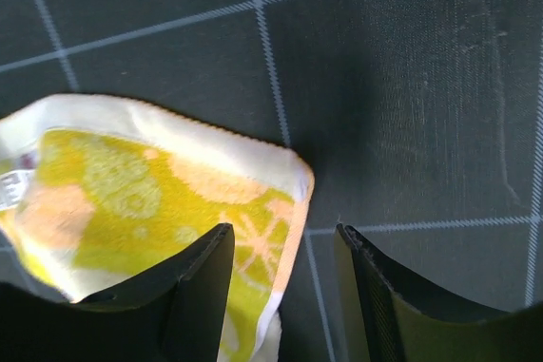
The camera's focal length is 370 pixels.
Input: How far is the pastel towel at <134, 178> from the end of the gripper fingers?
A: 2.1 inches
B: 3.5 inches
Output: B: 3.5 inches
Input: Please say distance from gripper finger tip until the white label at <4, 192>.
A: 11.3 inches
B: 2.3 inches
C: 6.6 inches
D: 3.9 inches
Output: C: 6.6 inches
